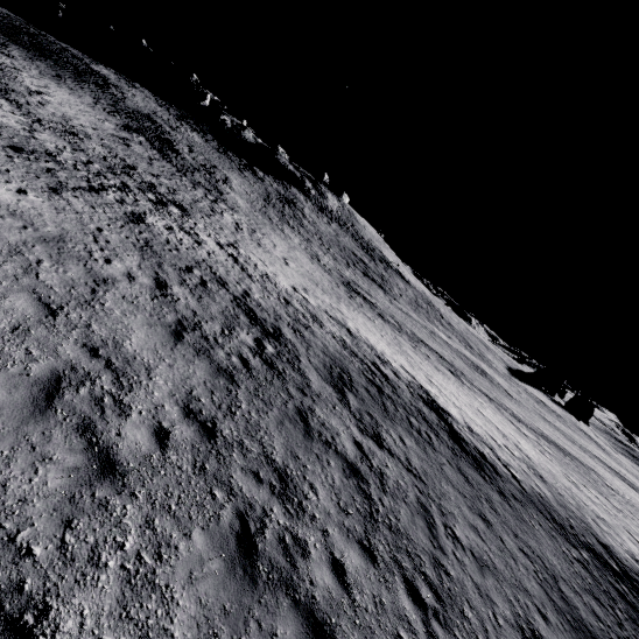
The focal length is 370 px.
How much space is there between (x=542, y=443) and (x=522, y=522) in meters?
18.0

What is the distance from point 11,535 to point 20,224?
27.4 feet

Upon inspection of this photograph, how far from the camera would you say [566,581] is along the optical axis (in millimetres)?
11104

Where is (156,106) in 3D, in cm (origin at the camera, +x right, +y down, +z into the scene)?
(-2437, -3161, 5681)

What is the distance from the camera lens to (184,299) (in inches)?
462

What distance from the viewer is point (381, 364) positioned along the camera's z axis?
19.1 m

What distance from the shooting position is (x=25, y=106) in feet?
73.4

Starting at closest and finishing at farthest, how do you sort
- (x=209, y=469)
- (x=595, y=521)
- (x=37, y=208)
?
(x=209, y=469) < (x=37, y=208) < (x=595, y=521)

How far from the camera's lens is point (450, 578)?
8246 millimetres

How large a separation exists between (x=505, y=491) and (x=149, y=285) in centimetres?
1467

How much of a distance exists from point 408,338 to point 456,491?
23220 mm

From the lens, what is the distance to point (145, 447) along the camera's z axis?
6.27 metres

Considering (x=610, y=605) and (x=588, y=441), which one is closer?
(x=610, y=605)

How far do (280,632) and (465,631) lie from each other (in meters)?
4.44

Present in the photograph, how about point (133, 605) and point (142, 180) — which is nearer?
point (133, 605)

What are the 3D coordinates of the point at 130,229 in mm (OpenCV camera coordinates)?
(-7228, -3404, 14188)

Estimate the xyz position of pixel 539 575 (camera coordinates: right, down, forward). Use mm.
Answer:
(6291, 7358, 10511)

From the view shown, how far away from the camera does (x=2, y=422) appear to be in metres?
5.16

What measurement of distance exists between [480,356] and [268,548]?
6460 cm

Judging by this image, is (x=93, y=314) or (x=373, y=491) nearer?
(x=93, y=314)

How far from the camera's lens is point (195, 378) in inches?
341

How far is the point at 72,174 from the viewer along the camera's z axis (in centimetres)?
1580

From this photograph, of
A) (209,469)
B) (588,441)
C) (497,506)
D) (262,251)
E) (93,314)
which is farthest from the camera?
(588,441)
